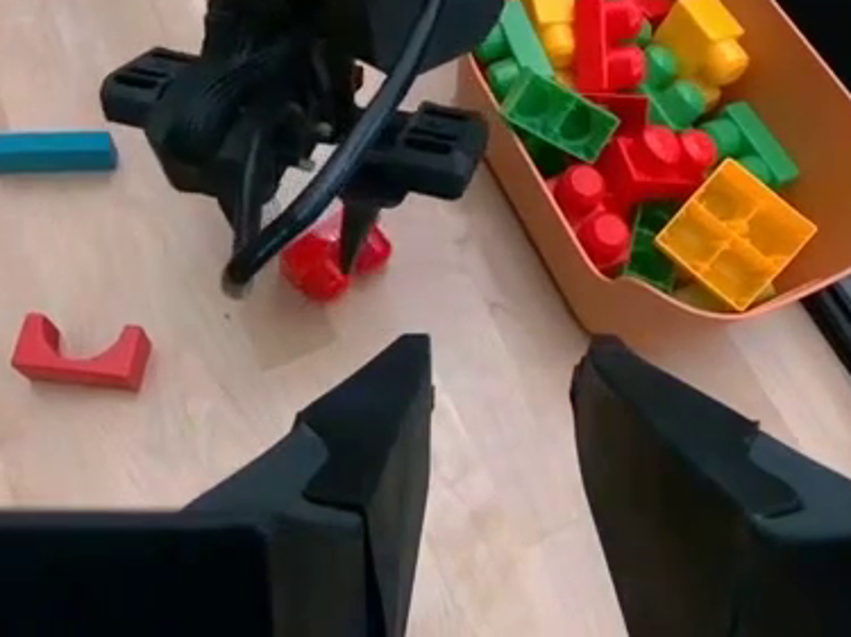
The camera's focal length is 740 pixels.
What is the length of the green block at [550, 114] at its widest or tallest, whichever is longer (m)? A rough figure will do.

0.06 meters.

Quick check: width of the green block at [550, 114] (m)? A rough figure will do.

0.03 meters.

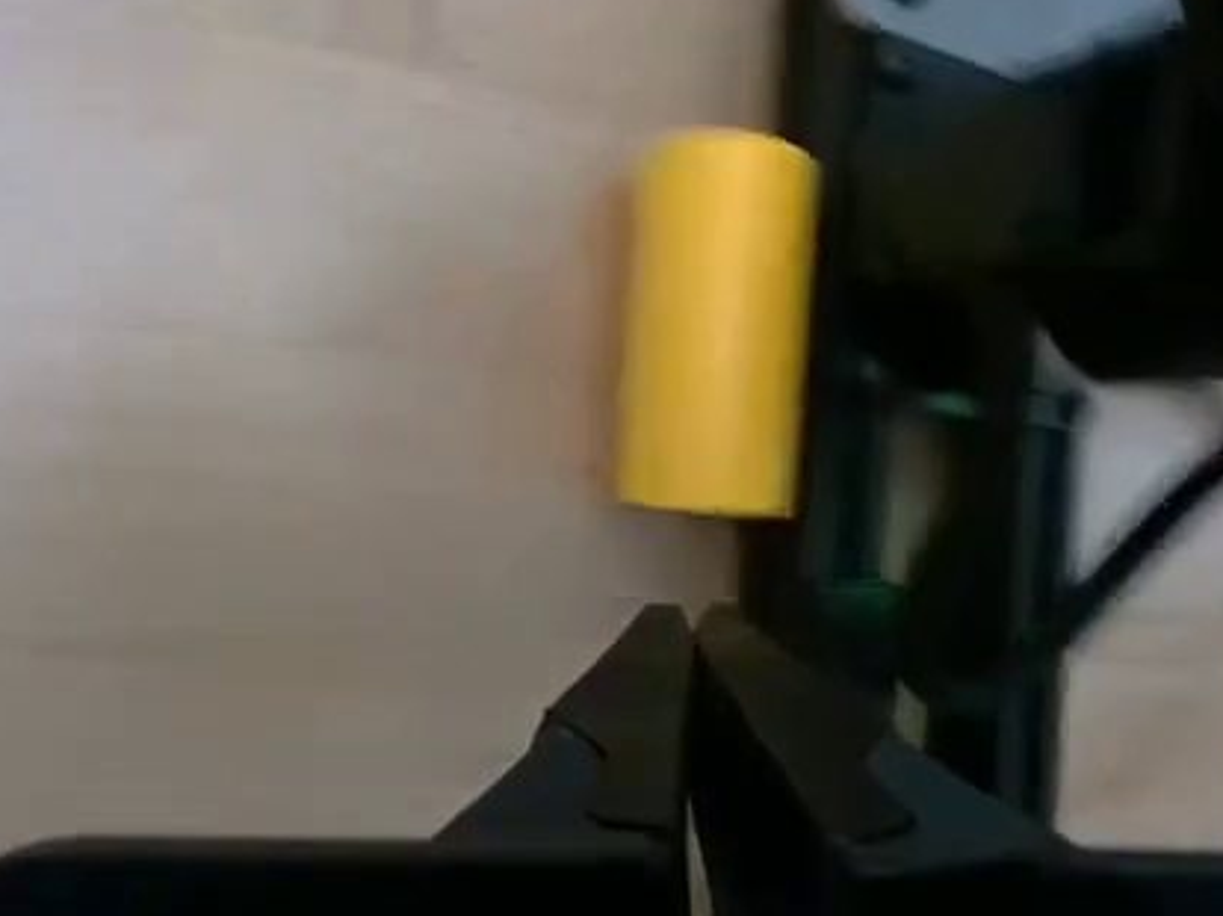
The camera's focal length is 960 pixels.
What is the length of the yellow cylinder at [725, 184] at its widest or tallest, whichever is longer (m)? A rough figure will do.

0.06 meters.

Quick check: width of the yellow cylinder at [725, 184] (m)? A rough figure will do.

0.03 meters.

